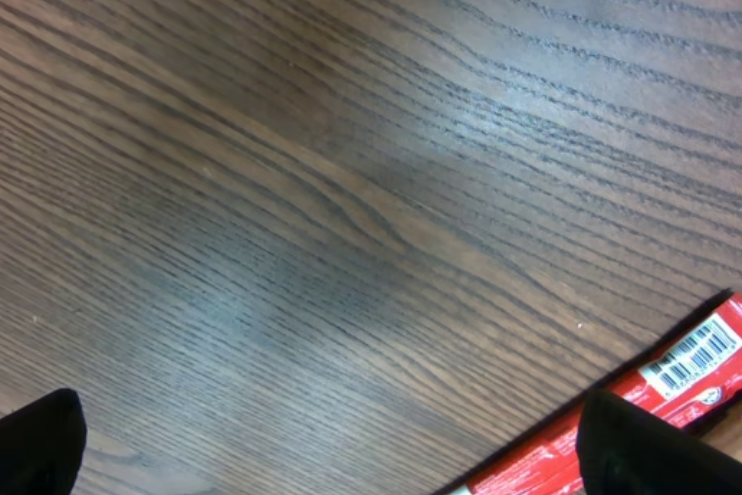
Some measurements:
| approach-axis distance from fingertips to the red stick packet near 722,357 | 6 centimetres. |
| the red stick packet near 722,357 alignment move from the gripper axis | 15 centimetres to the right; 4 centimetres down. |
